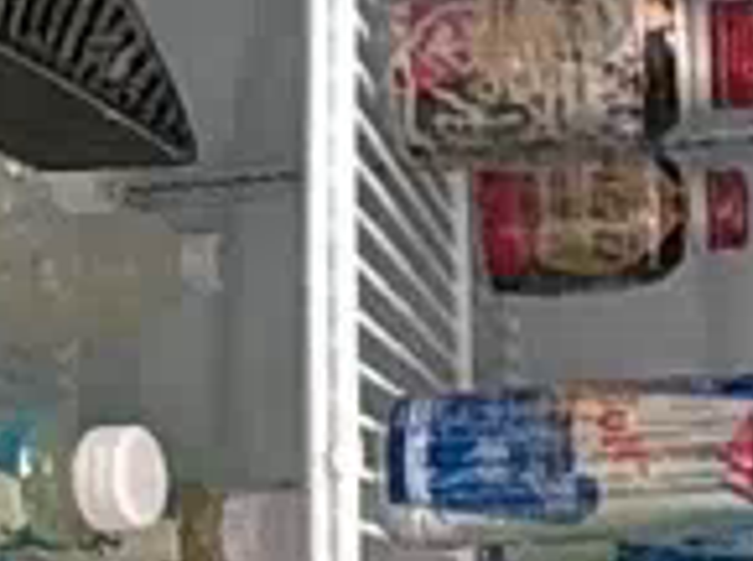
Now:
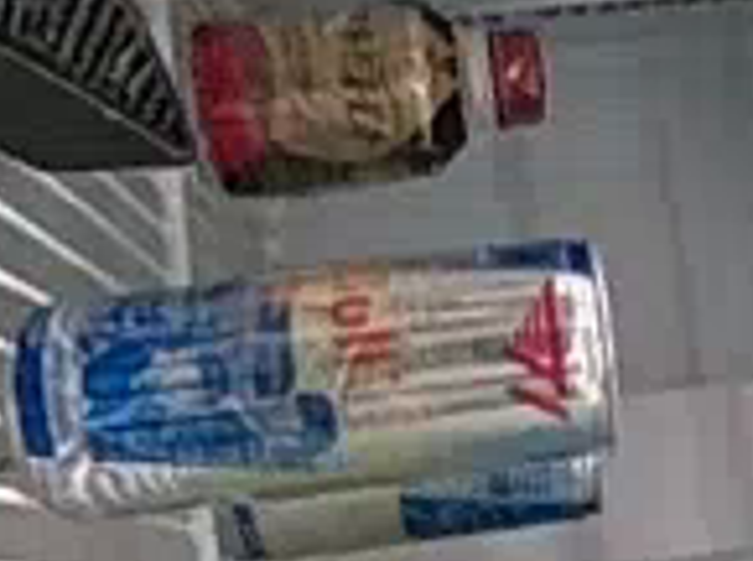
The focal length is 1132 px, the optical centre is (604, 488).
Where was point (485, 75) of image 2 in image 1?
[702, 208]
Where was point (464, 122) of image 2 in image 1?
[683, 245]
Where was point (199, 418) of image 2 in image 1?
[505, 485]
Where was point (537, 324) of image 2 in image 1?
[743, 438]
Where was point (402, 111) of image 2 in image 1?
[636, 239]
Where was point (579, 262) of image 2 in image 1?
out of view
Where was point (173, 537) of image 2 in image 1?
[444, 560]
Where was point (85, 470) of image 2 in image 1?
[420, 513]
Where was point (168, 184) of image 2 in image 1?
[460, 291]
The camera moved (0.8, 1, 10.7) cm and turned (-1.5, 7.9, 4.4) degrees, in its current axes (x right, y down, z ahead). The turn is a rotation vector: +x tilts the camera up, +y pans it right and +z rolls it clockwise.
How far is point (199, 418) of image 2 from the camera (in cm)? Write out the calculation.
In image 1: (505, 485)
Lens distortion: small
Corrected for the turn = (505, 485) rotated by (1.5, -7.9, -4.4) degrees = (344, 469)
Parallax in x = 344 - 199 = 145 px
Pixels from centre = 344 - 604 = -260 px
Depth = (focal length * move right - pixels from centre * move ahead) / parallax = (1132 * 0.8 - (-260) * 10.7) / 145 = (905.6 - (-2782)) / 145 = 3687.6 / 145 = 25.4 cm
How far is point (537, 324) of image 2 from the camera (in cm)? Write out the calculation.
In image 1: (743, 438)
Lens distortion: small
Corrected for the turn = (743, 438) rotated by (1.5, -7.9, -4.4) degrees = (581, 404)
Parallax in y = 404 - 324 = 80 px
Pixels from centre = 404 - 488 = -84 px
Depth = (focal length * move down - pixels from centre * move ahead) / parallax = (1132 * 1 - (-84) * 10.7) / 80 = (1132 - (-898.8)) / 80 = 2030.8 / 80 = 25.4 cm
